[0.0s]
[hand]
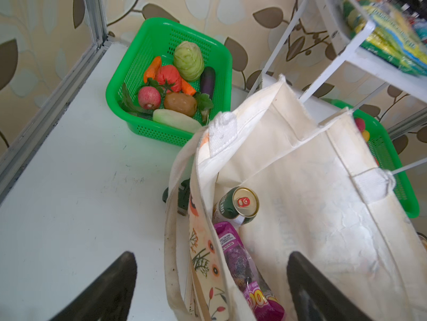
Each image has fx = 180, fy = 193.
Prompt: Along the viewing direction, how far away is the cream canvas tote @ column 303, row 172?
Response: 28.5cm

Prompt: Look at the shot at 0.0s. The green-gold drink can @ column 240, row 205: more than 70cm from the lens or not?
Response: no

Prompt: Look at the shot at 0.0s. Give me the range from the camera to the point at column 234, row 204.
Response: 31.7cm

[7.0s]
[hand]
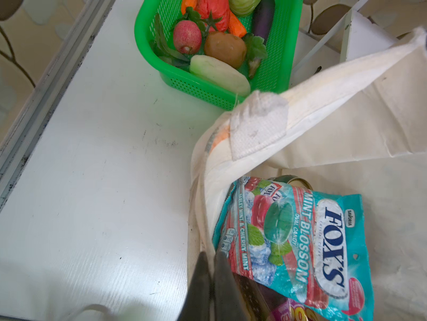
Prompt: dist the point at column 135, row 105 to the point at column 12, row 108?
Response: 20.4cm

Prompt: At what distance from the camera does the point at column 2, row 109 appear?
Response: 29.5cm

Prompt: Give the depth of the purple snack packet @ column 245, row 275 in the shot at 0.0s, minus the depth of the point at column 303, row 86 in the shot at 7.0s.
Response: 12.7cm

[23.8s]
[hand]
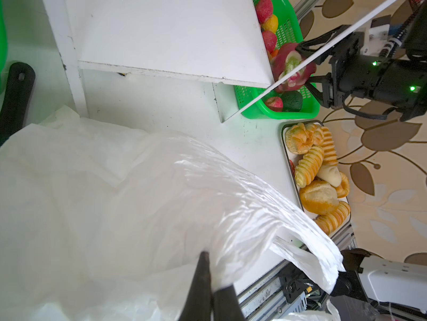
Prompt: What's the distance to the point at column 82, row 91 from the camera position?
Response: 20.0cm

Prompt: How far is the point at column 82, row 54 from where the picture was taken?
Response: 16.7cm

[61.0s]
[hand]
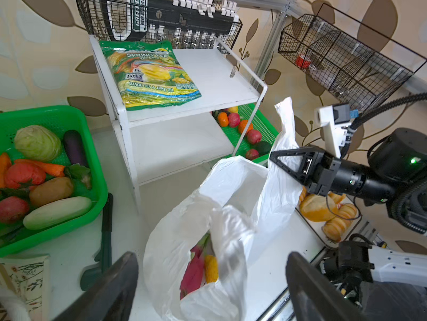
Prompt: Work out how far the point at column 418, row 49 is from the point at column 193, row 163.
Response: 67.8cm

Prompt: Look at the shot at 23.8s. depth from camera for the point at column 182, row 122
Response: 39.0cm

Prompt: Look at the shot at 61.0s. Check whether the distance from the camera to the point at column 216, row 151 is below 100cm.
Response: yes

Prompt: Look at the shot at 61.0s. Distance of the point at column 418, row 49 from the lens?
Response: 48.8cm

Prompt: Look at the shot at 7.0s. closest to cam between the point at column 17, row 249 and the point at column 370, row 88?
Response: the point at column 370, row 88

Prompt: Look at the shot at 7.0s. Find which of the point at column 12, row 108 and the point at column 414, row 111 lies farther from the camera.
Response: the point at column 12, row 108

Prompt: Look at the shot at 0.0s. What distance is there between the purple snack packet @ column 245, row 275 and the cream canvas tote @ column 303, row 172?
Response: 16.7cm

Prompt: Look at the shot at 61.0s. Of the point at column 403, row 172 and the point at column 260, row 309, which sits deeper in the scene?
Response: the point at column 260, row 309

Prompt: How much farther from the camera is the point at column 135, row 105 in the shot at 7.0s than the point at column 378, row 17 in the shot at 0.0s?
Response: 13.2cm

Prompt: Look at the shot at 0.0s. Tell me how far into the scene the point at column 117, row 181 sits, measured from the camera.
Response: 37.7cm

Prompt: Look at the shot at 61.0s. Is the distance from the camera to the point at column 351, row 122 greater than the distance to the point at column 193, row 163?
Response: no

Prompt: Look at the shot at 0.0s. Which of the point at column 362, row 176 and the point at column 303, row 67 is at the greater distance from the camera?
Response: the point at column 303, row 67

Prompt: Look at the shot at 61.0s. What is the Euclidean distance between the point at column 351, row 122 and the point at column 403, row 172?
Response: 10.2cm

